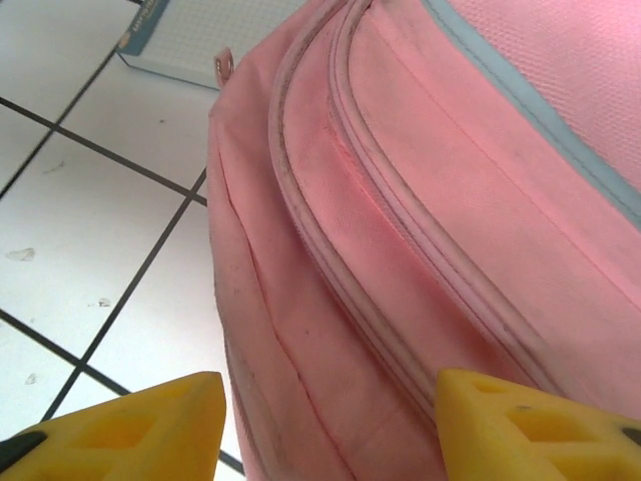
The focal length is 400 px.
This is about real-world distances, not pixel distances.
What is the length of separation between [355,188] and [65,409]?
174 mm

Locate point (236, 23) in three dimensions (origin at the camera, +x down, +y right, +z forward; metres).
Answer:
(-0.137, -0.051, 0.243)

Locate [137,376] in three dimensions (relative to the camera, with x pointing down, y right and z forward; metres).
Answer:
(0.063, -0.087, 0.187)

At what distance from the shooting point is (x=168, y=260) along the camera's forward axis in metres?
0.20

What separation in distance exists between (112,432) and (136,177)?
17.6cm

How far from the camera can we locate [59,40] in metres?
0.25

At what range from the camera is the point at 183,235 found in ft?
0.68

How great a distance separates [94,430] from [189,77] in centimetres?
21.3

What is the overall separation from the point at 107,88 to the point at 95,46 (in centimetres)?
3.5

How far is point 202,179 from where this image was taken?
0.707 ft

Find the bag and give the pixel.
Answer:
(451,200)

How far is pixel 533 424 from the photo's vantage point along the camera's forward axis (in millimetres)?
70

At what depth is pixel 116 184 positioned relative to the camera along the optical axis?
218 millimetres

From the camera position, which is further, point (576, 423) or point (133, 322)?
point (133, 322)

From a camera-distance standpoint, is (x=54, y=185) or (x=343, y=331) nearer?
(x=343, y=331)

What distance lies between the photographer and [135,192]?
216mm

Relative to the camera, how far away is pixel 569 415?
0.07 meters
